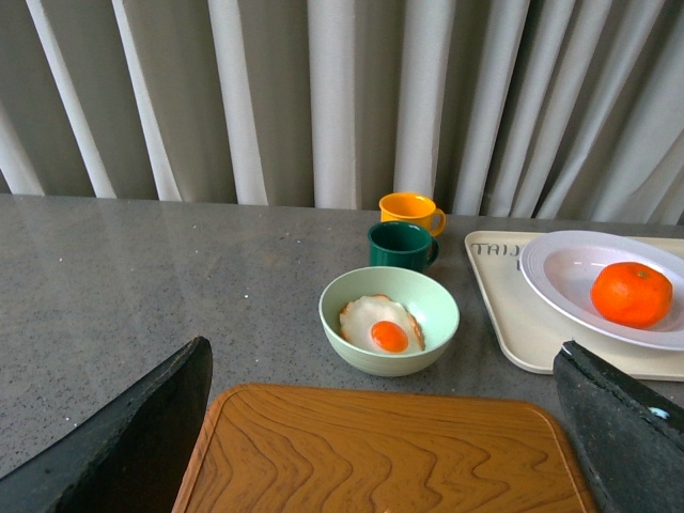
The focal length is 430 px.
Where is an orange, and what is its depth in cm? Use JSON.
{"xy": [631, 293], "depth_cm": 43.0}
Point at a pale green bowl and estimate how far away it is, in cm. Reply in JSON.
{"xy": [431, 304], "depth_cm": 43.7}
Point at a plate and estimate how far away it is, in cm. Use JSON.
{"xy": [561, 262], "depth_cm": 55.5}
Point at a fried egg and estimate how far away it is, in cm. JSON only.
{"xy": [376, 323], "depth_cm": 42.2}
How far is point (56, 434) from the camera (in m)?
0.344
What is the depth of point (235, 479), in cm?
30.1
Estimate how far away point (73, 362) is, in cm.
41.0
